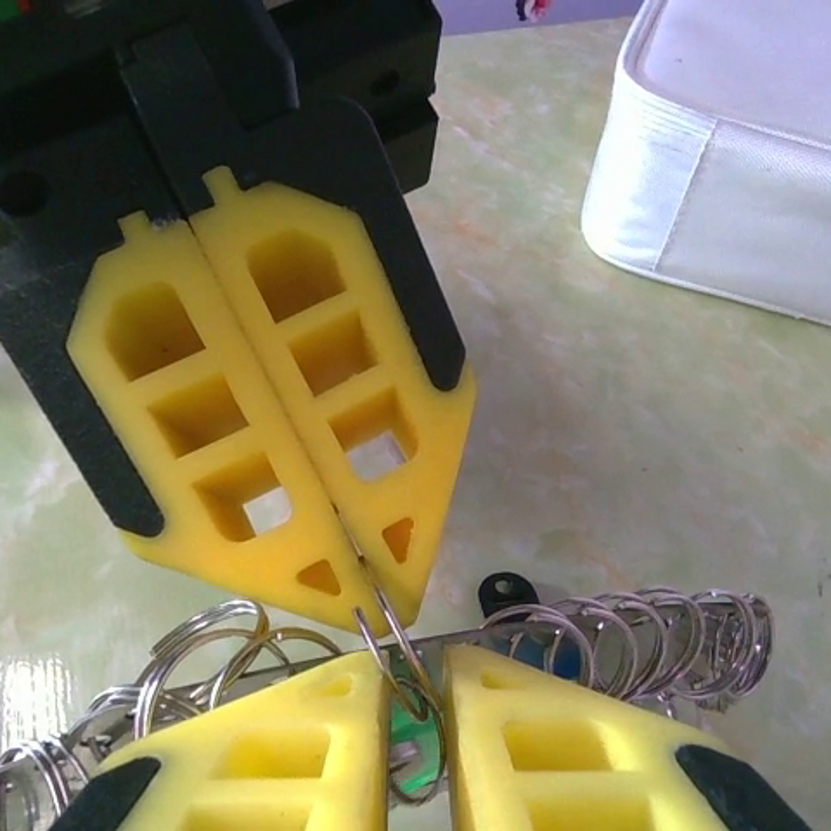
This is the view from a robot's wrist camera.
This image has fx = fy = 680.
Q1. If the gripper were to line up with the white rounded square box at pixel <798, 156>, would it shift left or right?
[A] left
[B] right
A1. B

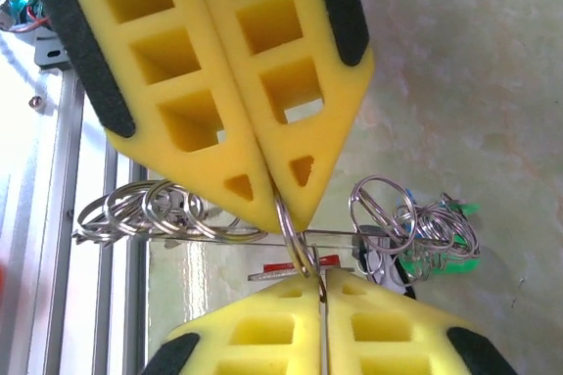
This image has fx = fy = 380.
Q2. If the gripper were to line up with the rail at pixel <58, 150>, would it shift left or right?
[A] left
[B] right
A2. A

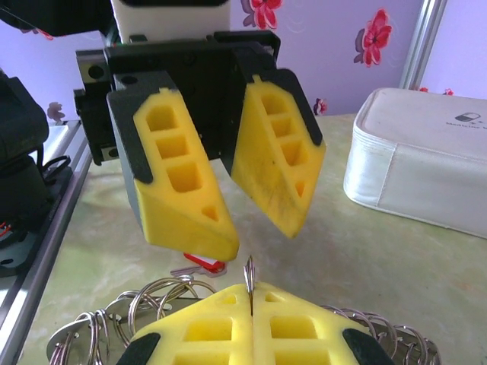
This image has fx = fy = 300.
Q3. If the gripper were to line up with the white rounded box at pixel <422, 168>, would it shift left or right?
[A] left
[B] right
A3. B

